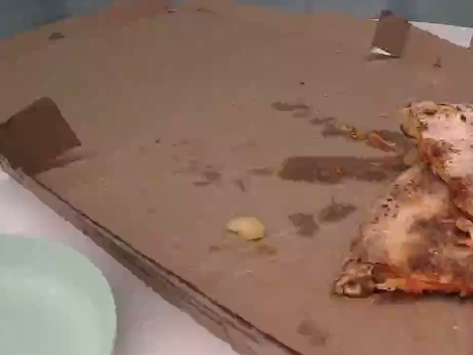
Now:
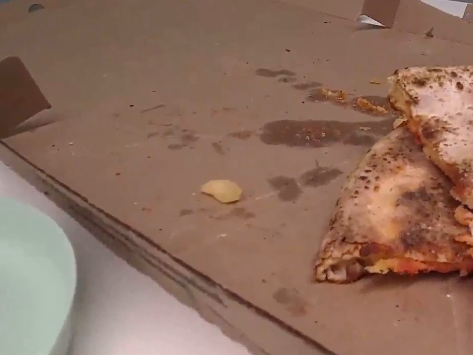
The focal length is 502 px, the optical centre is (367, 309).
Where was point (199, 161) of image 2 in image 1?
[224, 198]
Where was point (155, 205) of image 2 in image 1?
[184, 241]
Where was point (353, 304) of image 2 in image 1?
[369, 334]
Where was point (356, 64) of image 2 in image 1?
[368, 98]
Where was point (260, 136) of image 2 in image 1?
[279, 173]
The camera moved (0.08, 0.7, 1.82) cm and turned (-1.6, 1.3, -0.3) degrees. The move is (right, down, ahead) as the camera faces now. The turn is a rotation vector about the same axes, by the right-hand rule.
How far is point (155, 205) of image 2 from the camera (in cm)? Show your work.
Same point in image 1: (184, 241)
Lens distortion: too large to triangulate
Depth by eye ~ 22.5 cm
